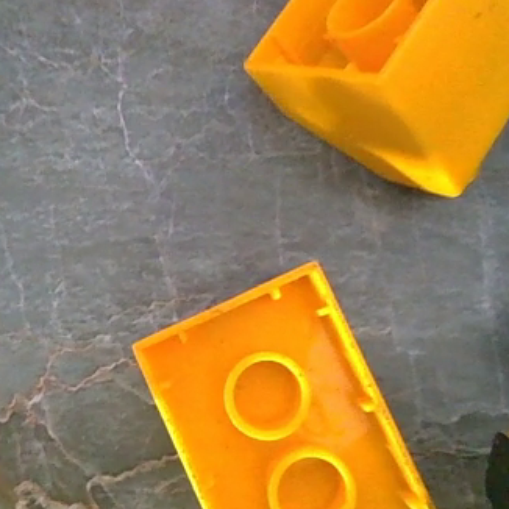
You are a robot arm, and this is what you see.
To land on the yellow cube brick at (x=405, y=49), should the upside-down long yellow brick at (x=308, y=456) move up or down on screen? -> up
which way should the yellow cube brick at (x=405, y=49) move sideways to be horizontally centered in the image? one word please. -> left
Going by the photo, to move the upside-down long yellow brick at (x=308, y=456) to where the yellow cube brick at (x=405, y=49) is, would you go right or left? -> right
Would the gripper's fingertips be past the yellow cube brick at (x=405, y=49) after a 3 cm push forward? -> yes
